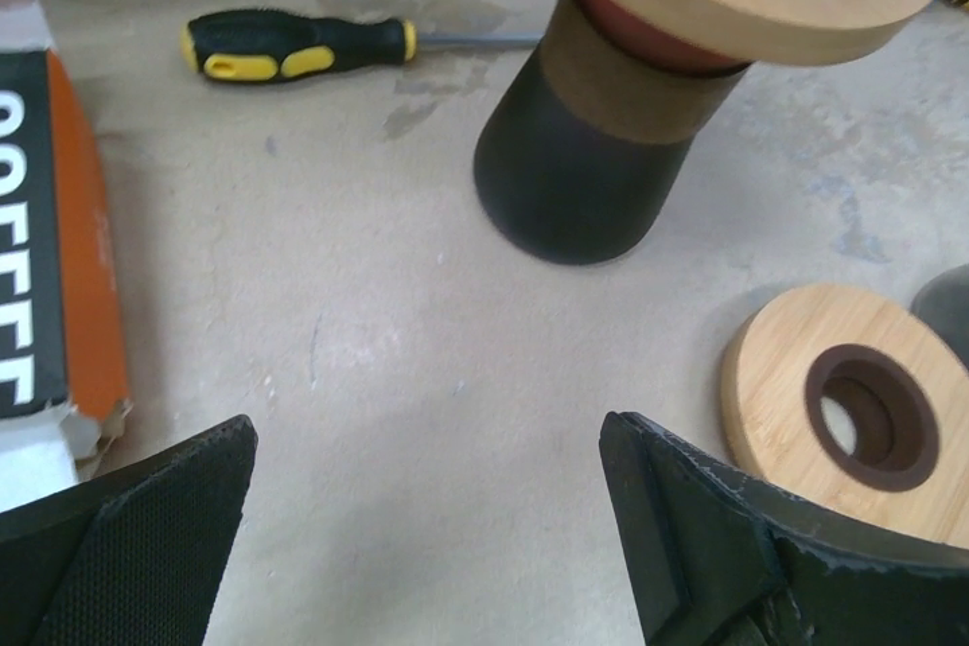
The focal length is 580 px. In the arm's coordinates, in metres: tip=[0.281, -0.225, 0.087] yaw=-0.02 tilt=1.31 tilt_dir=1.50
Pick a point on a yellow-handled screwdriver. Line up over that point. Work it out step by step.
Yellow-handled screwdriver: at (248, 46)
Going straight down, the gripper lands at: (411, 481)
Error right in the picture ≈ -0.081 m
Error up in the picture ≈ 0.172 m
Picture right, in the arm's axes = (cos(yaw), sin(yaw)) = (cos(-0.02), sin(-0.02)) = (1.000, -0.020)
Picture up, in the arm's axes = (-sin(yaw), cos(yaw)) = (0.020, 1.000)
Move = error right * picture right + error up * picture up = -0.081 * (1.000, -0.020) + 0.172 * (0.020, 1.000) = (-0.078, 0.174) m
New position = tip + move = (0.281, -0.225) + (-0.078, 0.174) = (0.203, -0.051) m
Length of the move = sqrt((-0.078)^2 + 0.174^2) = 0.191 m
Lined up to begin with (within 0.02 m)? 0.191 >= 0.02, so no
